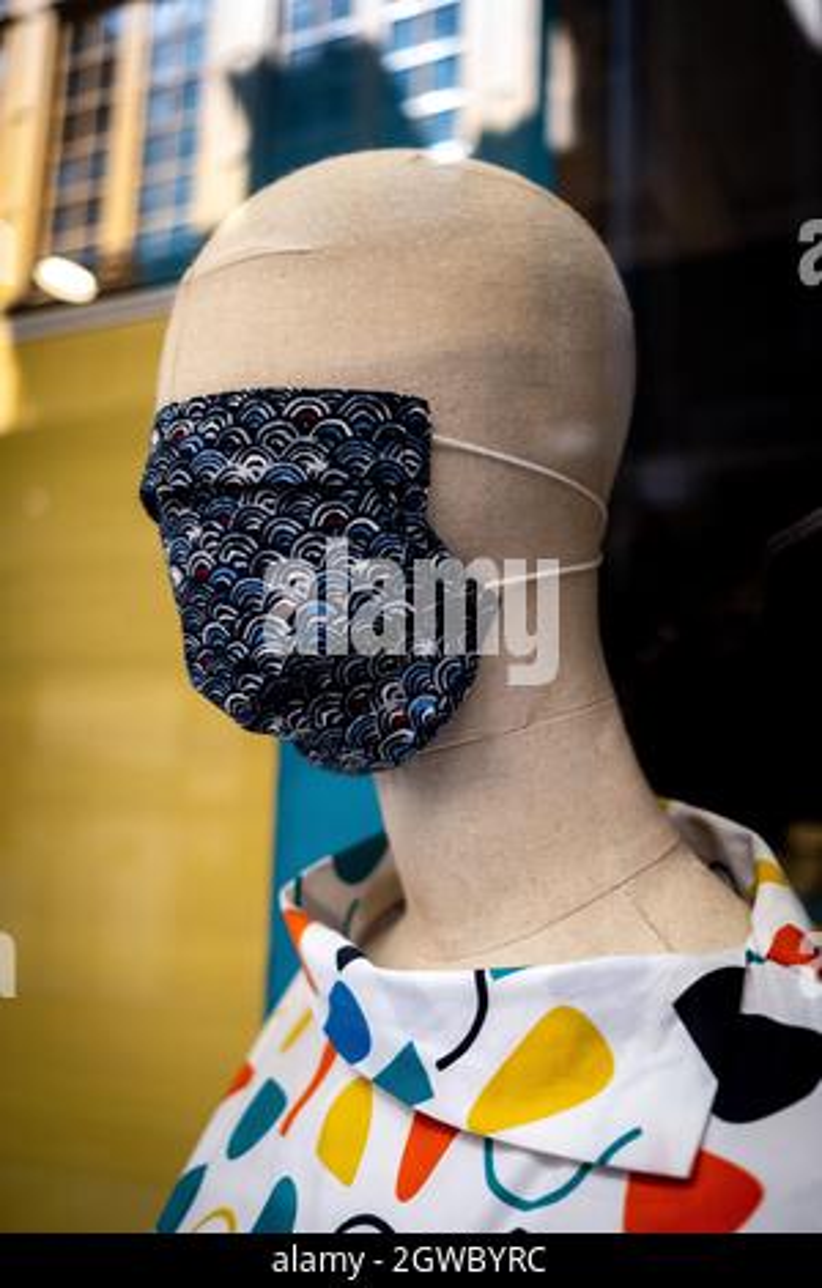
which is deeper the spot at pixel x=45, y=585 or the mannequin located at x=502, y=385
The spot at pixel x=45, y=585

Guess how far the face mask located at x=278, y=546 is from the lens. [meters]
0.62 meters

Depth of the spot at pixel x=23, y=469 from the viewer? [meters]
0.77 meters

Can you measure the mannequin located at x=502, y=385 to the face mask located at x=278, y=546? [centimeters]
11 centimeters

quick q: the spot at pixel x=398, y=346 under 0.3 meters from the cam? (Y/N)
N

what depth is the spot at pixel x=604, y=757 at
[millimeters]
658 millimeters

